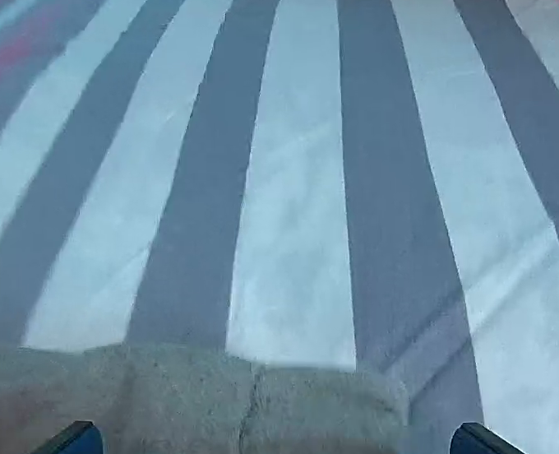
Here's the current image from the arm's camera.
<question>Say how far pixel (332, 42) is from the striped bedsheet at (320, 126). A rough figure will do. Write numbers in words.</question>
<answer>one hundred twenty-six millimetres</answer>
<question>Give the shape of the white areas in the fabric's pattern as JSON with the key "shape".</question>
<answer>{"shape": "long stripes"}</answer>
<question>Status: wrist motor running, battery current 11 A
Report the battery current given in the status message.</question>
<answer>11 A</answer>
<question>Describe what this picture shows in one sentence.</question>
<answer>A cloth with wide grey and white stripes fills most of the view, with a fuzzy grey-brown surface along the bottom and dark gripper tips at the lower corners.</answer>
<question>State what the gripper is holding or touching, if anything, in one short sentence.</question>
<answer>The gripper doesn't appear to be holding anything between its tips.</answer>
